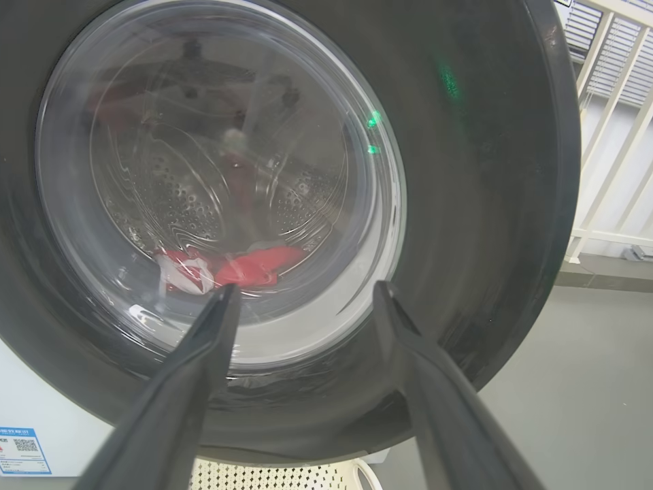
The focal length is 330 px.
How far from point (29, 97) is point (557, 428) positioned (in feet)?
3.59

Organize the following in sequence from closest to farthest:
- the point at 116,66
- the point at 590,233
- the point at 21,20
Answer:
the point at 21,20, the point at 116,66, the point at 590,233

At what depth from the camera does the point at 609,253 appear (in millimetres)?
1800

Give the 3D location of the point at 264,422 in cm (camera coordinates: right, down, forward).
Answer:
(-6.5, 19.0, 33.9)

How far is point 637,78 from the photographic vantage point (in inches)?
54.62

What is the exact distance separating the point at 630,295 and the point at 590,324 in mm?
572

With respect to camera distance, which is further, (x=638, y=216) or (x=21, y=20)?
(x=638, y=216)

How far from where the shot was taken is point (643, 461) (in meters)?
0.72

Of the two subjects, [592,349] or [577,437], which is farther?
[592,349]

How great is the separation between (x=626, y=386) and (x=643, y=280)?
0.99 metres

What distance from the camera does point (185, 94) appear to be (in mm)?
325

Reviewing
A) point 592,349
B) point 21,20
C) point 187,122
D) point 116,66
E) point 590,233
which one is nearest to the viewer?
point 21,20

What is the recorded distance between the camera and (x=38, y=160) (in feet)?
0.94

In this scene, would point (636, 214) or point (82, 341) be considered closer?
point (82, 341)

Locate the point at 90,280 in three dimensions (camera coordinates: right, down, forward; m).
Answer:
(-0.249, 0.038, 0.330)

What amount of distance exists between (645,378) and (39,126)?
1.55 m

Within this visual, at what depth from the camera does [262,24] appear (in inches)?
11.41

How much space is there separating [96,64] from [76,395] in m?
0.33

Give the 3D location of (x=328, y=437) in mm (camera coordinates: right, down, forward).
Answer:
(2, 195, 323)

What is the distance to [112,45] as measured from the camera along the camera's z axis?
27.0cm

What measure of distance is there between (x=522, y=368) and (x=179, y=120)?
106.7 cm

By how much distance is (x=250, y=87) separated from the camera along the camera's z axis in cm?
32.9

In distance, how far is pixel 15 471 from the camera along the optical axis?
417mm
